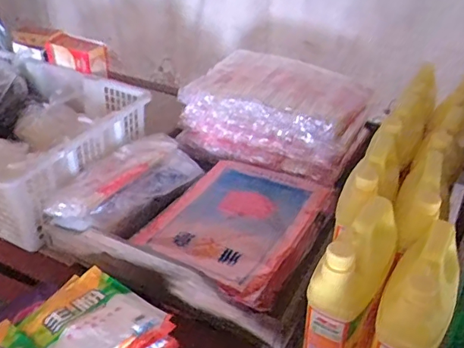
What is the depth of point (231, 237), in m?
0.738
